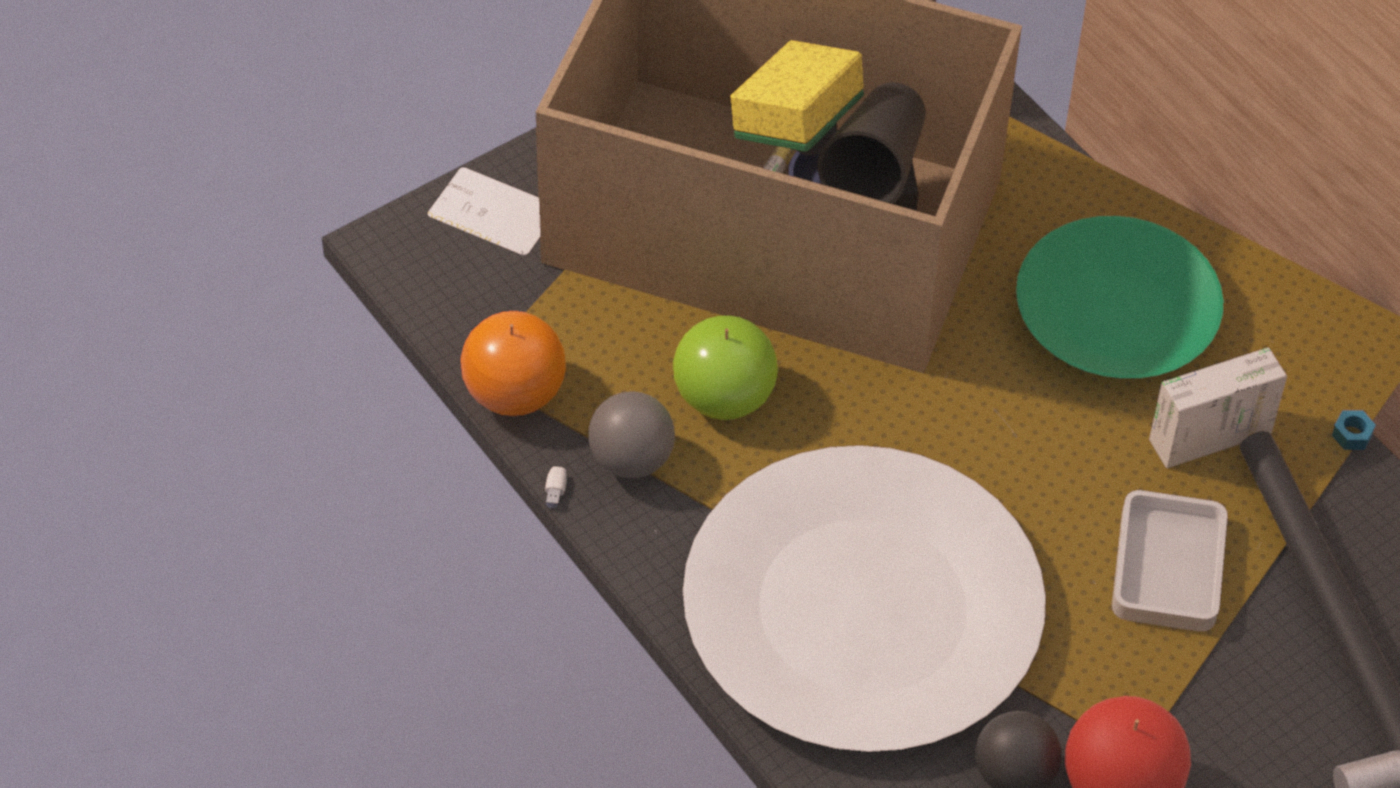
depth reading for the ball at (1018, 751) (centimetres): 209
measured depth of the plug at (555, 486) (centimetres): 226
the plate at (864, 598) observed depth (centimetres): 221
distance camera to the sponge at (797, 96) (centimetres): 227
pixel (559, 480) range from camera (centimetres): 226
depth reading for pixel (439, 62) (centimetres): 353
pixel (308, 475) z-depth (centimetres): 320
